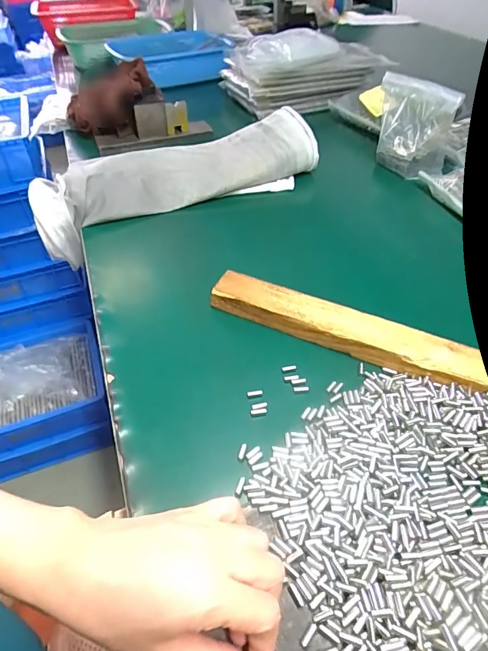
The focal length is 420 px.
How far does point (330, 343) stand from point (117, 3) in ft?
4.357

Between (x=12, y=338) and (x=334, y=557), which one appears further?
(x=12, y=338)

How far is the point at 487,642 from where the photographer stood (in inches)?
9.06

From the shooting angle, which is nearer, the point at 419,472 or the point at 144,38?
the point at 419,472

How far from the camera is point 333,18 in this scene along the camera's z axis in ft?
4.421

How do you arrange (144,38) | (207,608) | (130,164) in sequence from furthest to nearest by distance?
(144,38)
(130,164)
(207,608)

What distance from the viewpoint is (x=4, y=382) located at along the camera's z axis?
1.028m

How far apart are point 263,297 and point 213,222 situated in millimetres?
235

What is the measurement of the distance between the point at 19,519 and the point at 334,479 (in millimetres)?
203

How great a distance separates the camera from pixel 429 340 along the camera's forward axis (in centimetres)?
38.1

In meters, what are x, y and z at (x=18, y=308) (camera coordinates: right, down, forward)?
(-0.595, -0.045, 1.121)

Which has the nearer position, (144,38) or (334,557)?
(334,557)

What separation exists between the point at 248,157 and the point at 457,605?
23.06 inches

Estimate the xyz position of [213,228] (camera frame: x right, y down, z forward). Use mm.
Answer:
(-45, -143, 623)

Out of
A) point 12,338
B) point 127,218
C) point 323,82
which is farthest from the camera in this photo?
point 12,338

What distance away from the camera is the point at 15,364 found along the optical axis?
3.485ft

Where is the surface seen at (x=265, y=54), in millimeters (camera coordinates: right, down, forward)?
(39, -486, 762)

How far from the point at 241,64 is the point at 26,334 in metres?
0.872

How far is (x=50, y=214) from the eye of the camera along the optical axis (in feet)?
1.806

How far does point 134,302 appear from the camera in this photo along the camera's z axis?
611 mm

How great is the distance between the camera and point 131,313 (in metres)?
0.616

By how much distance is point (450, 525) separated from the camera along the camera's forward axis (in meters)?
0.282

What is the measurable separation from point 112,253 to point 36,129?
43.9cm
